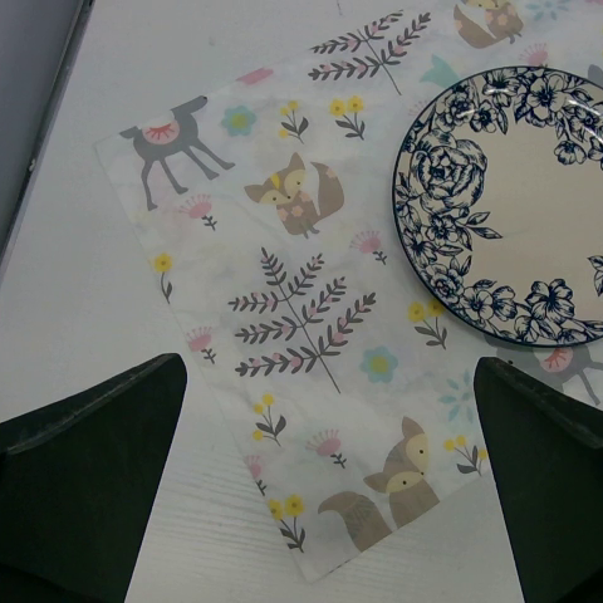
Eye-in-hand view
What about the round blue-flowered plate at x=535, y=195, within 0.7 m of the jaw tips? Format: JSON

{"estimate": true}

